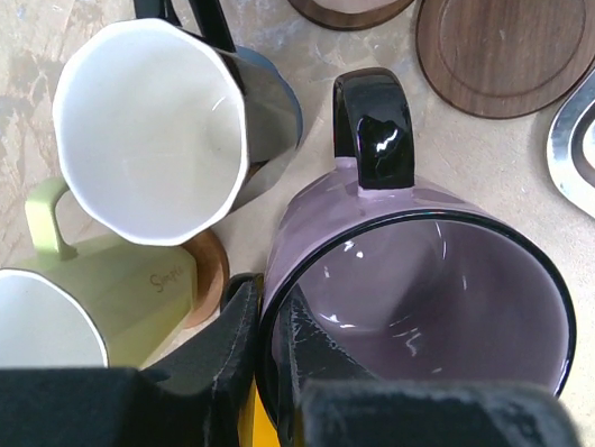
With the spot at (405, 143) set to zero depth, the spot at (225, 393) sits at -5 cm.
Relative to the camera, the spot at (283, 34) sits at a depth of 25 cm.
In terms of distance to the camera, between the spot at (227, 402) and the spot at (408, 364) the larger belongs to the spot at (408, 364).
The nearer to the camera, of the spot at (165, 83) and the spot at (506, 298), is the spot at (506, 298).
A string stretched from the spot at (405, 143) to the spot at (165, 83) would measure 12 cm.
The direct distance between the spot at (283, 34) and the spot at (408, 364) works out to 19 cm.
